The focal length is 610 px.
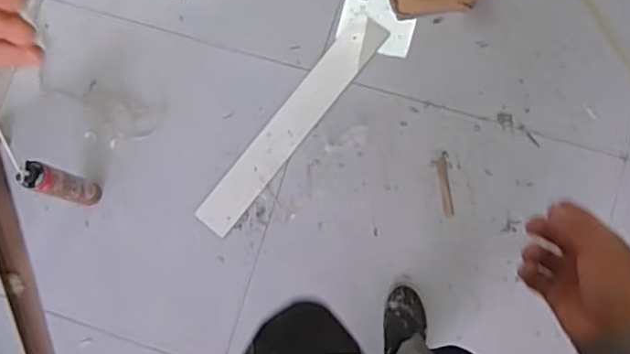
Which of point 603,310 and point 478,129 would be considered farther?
point 478,129

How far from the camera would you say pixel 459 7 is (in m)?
1.543

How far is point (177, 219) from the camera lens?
1526mm

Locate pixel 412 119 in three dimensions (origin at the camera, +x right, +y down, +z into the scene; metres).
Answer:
(0.245, -0.144, 1.533)

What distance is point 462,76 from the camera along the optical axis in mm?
1542

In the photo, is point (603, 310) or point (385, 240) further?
point (385, 240)

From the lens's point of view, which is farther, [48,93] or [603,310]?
[48,93]

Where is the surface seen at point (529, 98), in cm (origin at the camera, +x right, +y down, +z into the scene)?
(53.0, -19.4, 152.1)

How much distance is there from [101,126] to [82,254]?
0.331 metres

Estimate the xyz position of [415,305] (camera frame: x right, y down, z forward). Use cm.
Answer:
(23.5, 30.1, 142.3)

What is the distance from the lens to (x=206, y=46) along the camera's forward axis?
1563 millimetres

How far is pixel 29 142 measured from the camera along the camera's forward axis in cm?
153.6

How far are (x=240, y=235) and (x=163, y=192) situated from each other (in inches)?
9.13

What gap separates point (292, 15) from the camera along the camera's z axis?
159.9 centimetres

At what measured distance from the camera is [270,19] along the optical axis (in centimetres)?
159.7

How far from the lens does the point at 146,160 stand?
1.555m

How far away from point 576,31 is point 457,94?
32.5 centimetres

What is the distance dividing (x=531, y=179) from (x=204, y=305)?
860mm

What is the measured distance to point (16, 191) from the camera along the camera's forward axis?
1463 millimetres

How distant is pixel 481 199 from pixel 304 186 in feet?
1.434

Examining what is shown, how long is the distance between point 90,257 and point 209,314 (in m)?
0.331
